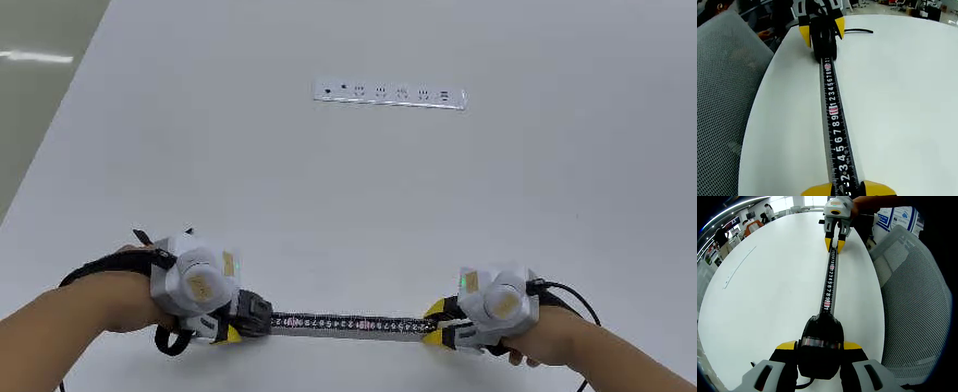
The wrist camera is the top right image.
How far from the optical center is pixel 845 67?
0.815 ft

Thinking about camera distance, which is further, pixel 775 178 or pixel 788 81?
pixel 788 81

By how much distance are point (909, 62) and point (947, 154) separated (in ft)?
0.64

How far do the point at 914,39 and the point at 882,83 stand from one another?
0.850ft

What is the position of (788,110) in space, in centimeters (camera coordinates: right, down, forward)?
(-5.8, 1.8, 19.9)

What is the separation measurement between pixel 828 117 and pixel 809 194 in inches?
3.70

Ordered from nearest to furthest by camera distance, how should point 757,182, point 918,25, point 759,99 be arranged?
point 757,182 < point 759,99 < point 918,25

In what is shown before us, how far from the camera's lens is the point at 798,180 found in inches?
5.02

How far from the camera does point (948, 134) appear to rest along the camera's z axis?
12.3 centimetres

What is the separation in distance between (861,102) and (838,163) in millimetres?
95

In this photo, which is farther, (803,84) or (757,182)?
(803,84)

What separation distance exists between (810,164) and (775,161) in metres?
0.05

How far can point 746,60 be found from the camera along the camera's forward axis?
0.920 feet

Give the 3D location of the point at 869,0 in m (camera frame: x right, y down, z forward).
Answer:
(1.408, -3.928, 4.311)

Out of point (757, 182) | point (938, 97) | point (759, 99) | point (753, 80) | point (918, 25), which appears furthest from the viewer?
point (918, 25)

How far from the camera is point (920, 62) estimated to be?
9.24 inches

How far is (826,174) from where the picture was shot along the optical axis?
0.13 meters

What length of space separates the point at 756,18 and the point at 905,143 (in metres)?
1.41

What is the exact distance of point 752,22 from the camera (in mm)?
1007

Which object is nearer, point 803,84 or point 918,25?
point 803,84

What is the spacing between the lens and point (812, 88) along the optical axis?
223mm

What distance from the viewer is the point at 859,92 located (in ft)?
0.65

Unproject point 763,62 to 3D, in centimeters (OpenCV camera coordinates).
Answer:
(-17.3, -9.8, 33.3)
